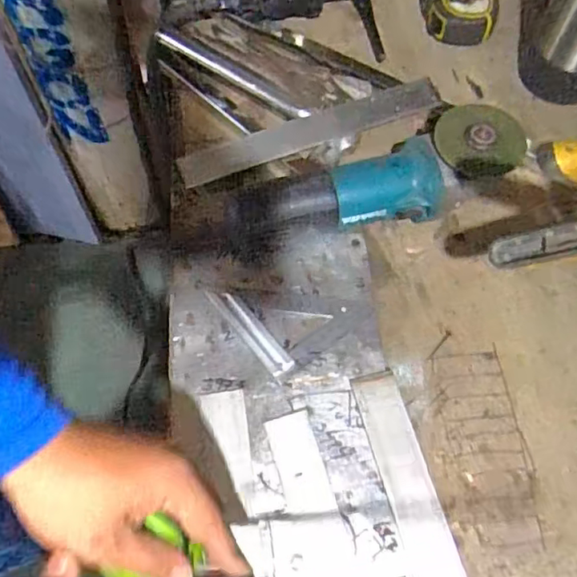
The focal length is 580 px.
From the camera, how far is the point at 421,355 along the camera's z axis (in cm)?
53.7

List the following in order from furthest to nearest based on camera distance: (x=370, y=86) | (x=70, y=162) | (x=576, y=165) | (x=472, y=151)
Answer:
(x=70, y=162) > (x=370, y=86) > (x=472, y=151) > (x=576, y=165)

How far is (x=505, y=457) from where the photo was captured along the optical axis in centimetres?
49.9

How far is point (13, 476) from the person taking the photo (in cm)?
31.5

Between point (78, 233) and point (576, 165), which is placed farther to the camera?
point (78, 233)

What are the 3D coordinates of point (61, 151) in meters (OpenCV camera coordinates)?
(-0.475, -0.287, 1.222)

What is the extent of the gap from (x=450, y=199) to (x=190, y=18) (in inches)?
15.75

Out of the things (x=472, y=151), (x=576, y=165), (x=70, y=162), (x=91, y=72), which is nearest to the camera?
(x=576, y=165)

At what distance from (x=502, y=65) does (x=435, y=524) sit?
1.762 ft

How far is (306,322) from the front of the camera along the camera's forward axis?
0.549m

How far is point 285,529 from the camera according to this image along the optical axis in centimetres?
47.3

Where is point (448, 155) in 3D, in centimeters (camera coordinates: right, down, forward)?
(15.0, -12.4, 54.8)

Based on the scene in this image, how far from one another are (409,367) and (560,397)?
13.6 centimetres

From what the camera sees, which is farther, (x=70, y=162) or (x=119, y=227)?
(x=119, y=227)

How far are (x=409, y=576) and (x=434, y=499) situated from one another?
61mm

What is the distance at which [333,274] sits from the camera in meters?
0.575

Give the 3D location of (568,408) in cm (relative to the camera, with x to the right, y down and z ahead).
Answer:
(24.8, 10.6, 51.9)

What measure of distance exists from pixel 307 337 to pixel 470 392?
154 millimetres

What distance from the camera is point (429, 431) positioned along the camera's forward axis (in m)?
0.509

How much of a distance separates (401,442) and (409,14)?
0.535 m

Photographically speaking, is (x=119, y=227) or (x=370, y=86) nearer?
(x=370, y=86)

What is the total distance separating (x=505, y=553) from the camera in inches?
18.27

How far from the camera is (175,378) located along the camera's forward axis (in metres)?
0.524
